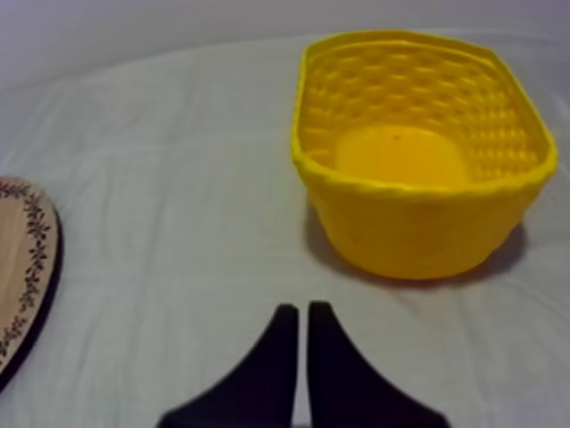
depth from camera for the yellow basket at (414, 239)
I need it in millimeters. 263 mm.
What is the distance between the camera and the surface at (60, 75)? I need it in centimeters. 59.4 cm.
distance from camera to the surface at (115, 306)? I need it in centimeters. 30.8 cm.
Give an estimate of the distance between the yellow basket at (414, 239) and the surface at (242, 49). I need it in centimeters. 43.1 cm.
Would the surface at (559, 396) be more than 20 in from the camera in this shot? Nope.
